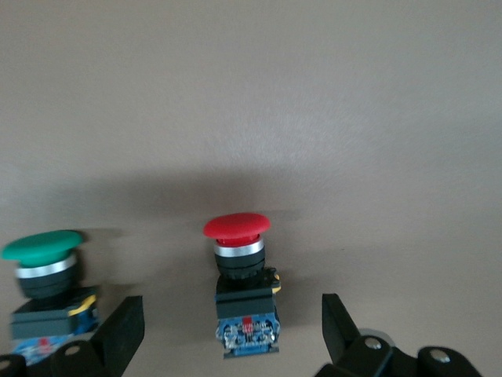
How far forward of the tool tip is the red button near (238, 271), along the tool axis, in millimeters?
10 millimeters

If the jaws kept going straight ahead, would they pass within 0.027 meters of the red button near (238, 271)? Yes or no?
yes

